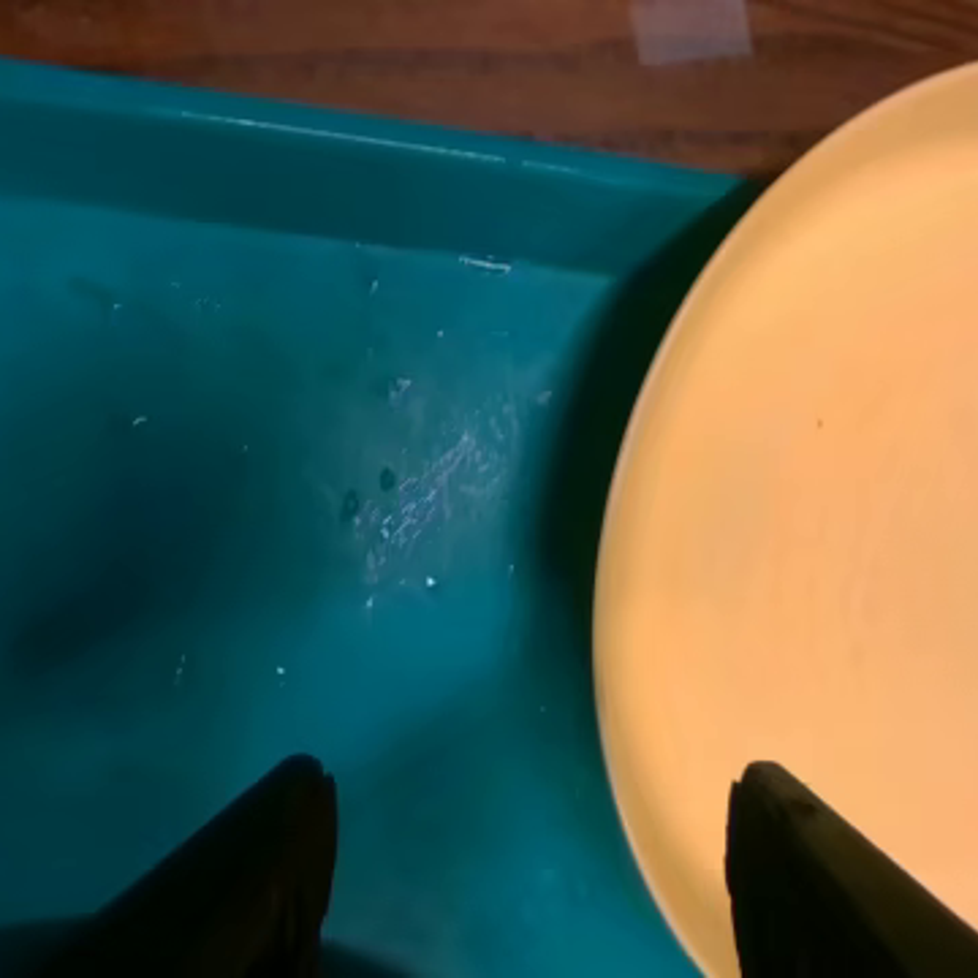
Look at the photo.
1. Tell me how to nudge the arm so it's aiming right at the tray at (153, 365).
A. 60 millimetres to the right; 28 millimetres up
B. 60 millimetres to the left; 28 millimetres up
C. 60 millimetres to the right; 28 millimetres down
D. 60 millimetres to the left; 28 millimetres down
B. 60 millimetres to the left; 28 millimetres up
2. How far ahead along the tool axis is the tray at (153, 365) from the TCP?
A. 64 millimetres
B. 121 millimetres
C. 34 millimetres
D. 228 millimetres
A. 64 millimetres
